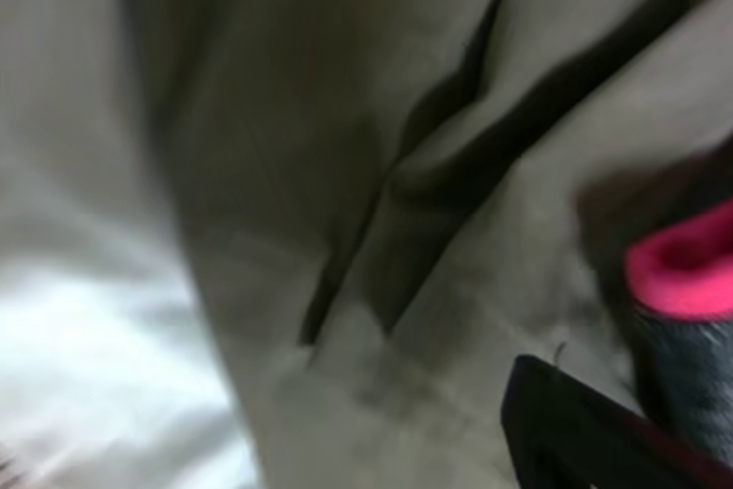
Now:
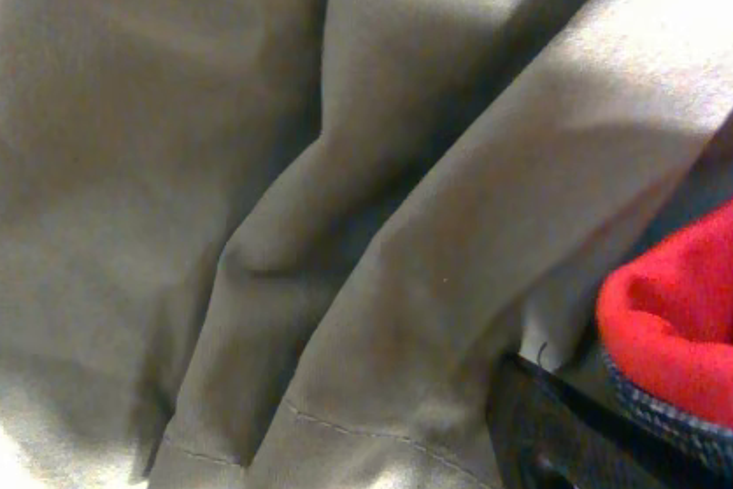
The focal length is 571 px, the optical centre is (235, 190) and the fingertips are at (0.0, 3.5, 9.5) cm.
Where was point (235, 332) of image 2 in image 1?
[394, 237]
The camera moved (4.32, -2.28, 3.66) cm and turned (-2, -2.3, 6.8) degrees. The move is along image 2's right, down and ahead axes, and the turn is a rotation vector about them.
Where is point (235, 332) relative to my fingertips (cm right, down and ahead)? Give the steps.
In image 1: (394, 237)
Lens distortion: small
Corrected for the turn = (394, 237) rotated by (2, 2.3, -6.8) degrees = (422, 197)
Disparity in x = 422 - 235 = 187 px
Pixels from centre = 422 - 235 = 187 px
Depth = (focal length × move right - pixels from centre × move ahead) / disparity = (571 × 4.32 - 187 × 3.66) / 187 = (2466.72 - 684.42) / 187 = 1782.3 / 187 = 9.5 cm
Right of the camera = (x - centre x) × depth / focal length = (235 - 235) × 9.5 / 571 = 0.0 cm
Down from the camera = (y - centre y) × depth / focal length = (332 - 190) × 9.5 / 571 = 2.4 cm
Offset = (right, down, depth) - fingertips = (0.0, 2.4, 9.5) - (0.0, 3.5, 9.5) = (0.0, -1.1, 0.0) cm
Between the fingers? maybe
